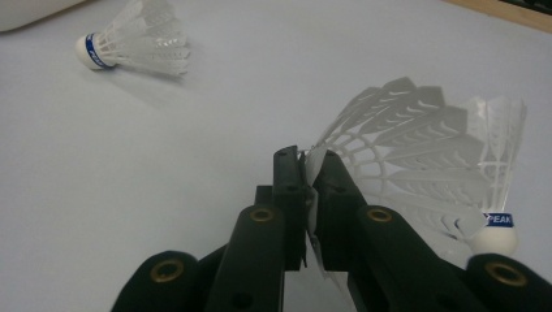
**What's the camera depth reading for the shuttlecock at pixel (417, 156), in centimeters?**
I'd estimate 14.9 cm.

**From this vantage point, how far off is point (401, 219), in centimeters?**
It's roughly 6.9 cm from the lens.

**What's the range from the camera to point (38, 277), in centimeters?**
I'd estimate 14.0 cm.

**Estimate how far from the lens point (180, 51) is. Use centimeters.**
Somewhere near 24.1 cm.

